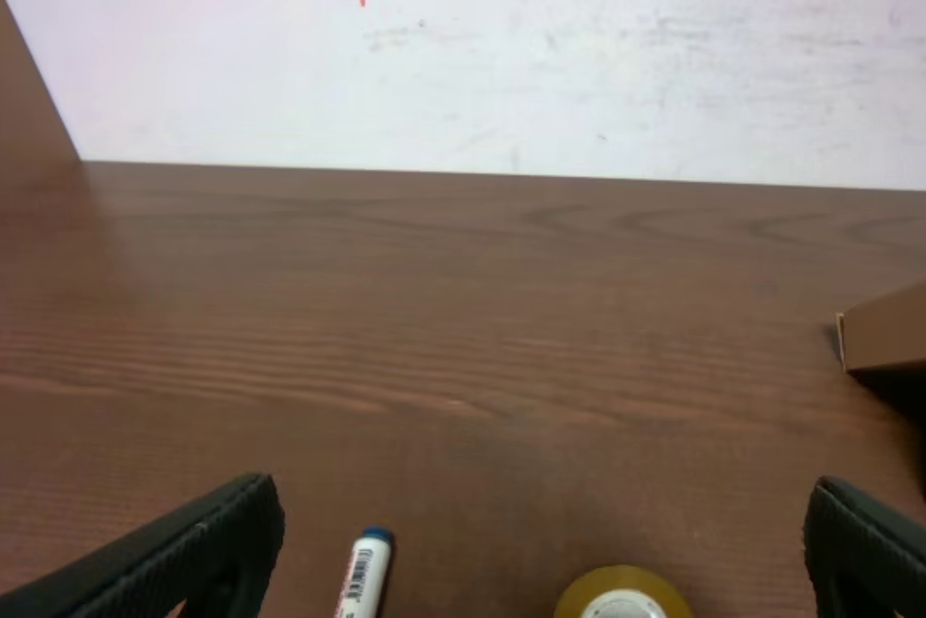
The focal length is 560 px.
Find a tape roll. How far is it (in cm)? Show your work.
Pixel: (619, 591)
Opposite edges: (565, 591), (676, 591)
Size in pixels = 676 - 565 = 111 px
Actual size ≈ 4.3 cm
Distance = focal length * actual size / size in pixels = 560 * 4.3 / 111 = 21.7 cm
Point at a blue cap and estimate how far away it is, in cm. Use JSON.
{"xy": [376, 533], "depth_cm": 24.0}
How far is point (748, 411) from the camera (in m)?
0.318
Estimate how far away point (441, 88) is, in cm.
52.7
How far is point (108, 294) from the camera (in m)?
0.411
